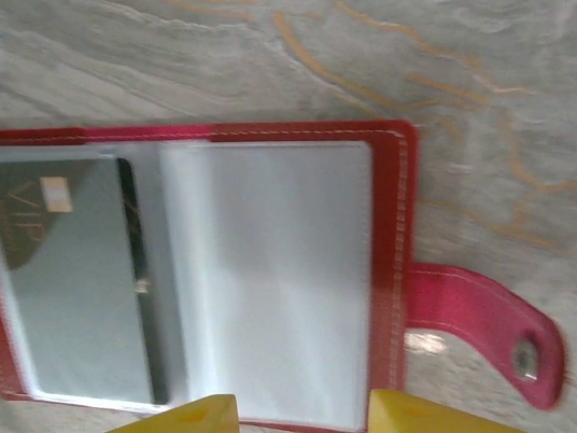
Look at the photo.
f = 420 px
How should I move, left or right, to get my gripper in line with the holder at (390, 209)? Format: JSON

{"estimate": "right"}

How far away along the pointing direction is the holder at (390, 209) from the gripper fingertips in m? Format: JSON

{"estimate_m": 0.046}

